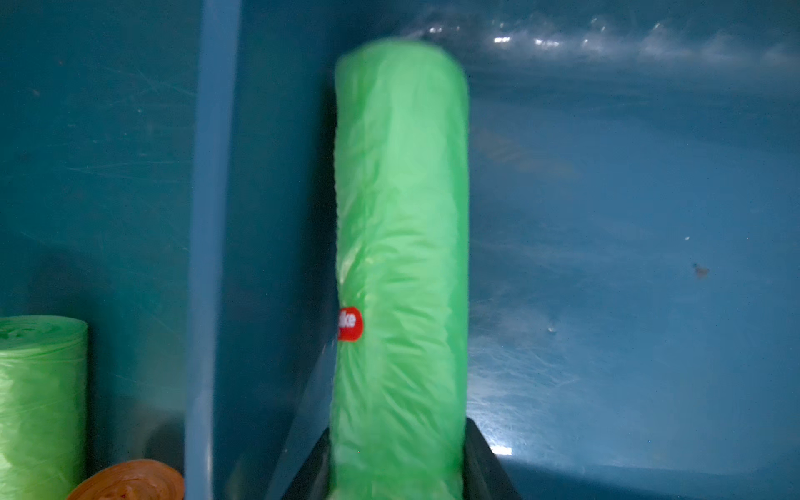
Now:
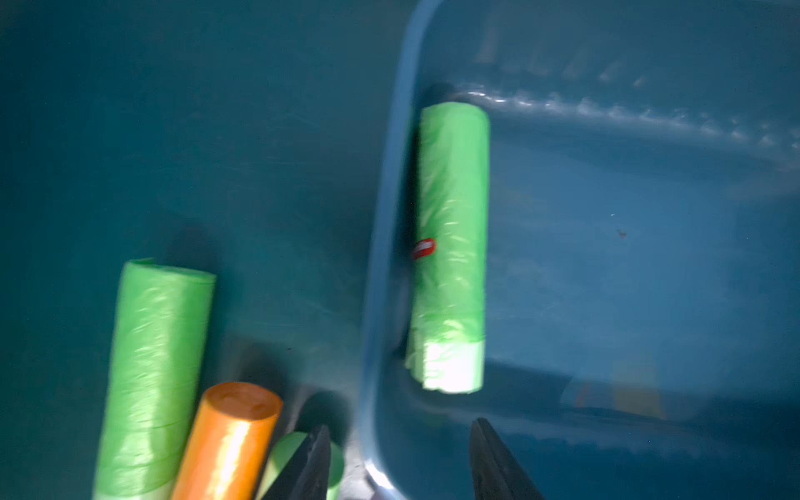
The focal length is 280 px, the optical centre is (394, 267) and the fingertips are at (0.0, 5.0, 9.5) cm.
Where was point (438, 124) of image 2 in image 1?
[365, 85]
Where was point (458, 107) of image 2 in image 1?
[403, 52]
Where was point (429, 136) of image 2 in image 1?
[350, 108]
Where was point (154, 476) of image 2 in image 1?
out of view
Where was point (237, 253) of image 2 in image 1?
[116, 292]
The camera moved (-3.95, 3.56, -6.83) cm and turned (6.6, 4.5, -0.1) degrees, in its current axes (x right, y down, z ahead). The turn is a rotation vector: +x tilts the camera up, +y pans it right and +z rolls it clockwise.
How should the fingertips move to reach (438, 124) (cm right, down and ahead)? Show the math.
Same point in image 1: (365, 85)
Lens distortion: small
Without the rotation = (365, 85) rotated by (-6.6, -4.5, 0.1) degrees = (345, 126)
Disparity in x = 345 - 438 = -93 px
Pixels from centre = 345 - 394 = -49 px
Depth = (focal length * move right - pixels from centre * move ahead) / disparity = (280 * (-3.95) - (-49) * (-6.83)) / (-93) = (-1106 - 334.67) / (-93) = -1440.67 / (-93) = 15.5 cm
Right of the camera ≈ 2.4 cm
Down from the camera ≈ -7.4 cm
Offset = (right, down, depth) - fingertips = (2.4, -7.4, 15.5) - (0.0, 5.0, 9.5) = (2.4, -12.4, 6.0) cm
Is that point where the fingertips would close? no
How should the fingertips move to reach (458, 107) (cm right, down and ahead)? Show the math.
Same point in image 1: (403, 52)
Lens distortion: small
Without the rotation = (403, 52) rotated by (-6.6, -4.5, 0.1) degrees = (381, 99)
Disparity in x = 381 - 458 = -77 px
Pixels from centre = 381 - 394 = -13 px
Depth = (focal length * move right - pixels from centre * move ahead) / disparity = (280 * (-3.95) - (-13) * (-6.83)) / (-77) = (-1106 - 88.79) / (-77) = -1194.79 / (-77) = 15.5 cm
Right of the camera ≈ 3.6 cm
Down from the camera ≈ -8.3 cm
Offset = (right, down, depth) - fingertips = (3.6, -8.3, 15.5) - (0.0, 5.0, 9.5) = (3.6, -13.3, 6.0) cm
Is that point where the fingertips would close? no
